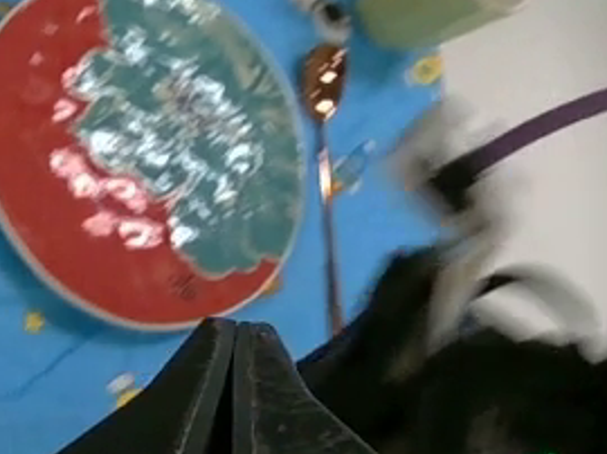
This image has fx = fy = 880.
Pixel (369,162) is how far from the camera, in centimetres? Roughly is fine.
64 centimetres
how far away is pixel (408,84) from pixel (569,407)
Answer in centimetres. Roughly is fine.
43 centimetres
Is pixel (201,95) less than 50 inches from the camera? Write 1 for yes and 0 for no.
1
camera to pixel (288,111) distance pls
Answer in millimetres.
576 millimetres
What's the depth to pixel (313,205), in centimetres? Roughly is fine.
60 centimetres
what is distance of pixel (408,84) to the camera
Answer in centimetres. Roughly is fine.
68 centimetres
